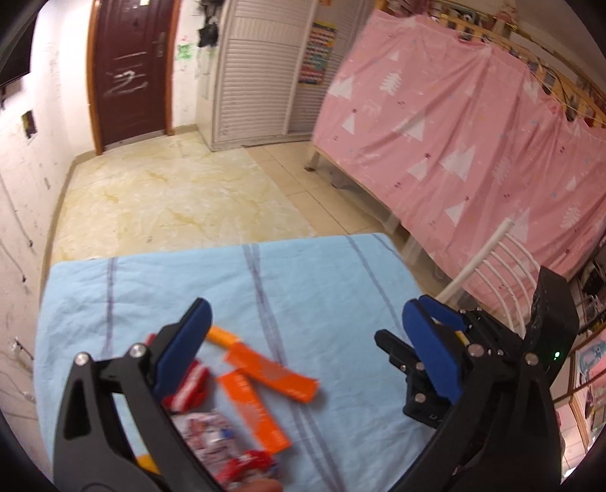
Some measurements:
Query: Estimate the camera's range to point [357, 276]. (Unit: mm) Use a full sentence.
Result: The range from the camera to point [357, 276] is 334 mm.
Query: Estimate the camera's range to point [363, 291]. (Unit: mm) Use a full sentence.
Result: The range from the camera to point [363, 291] is 317 mm.
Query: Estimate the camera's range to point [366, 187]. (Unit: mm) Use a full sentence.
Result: The range from the camera to point [366, 187] is 1542 mm.
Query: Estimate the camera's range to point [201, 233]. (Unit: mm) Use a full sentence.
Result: The range from the camera to point [201, 233] is 1277 mm.
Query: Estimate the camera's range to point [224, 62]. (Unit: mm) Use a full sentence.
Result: The range from the camera to point [224, 62] is 1336 mm.
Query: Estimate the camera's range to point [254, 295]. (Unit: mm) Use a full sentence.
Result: The range from the camera to point [254, 295] is 276 mm.
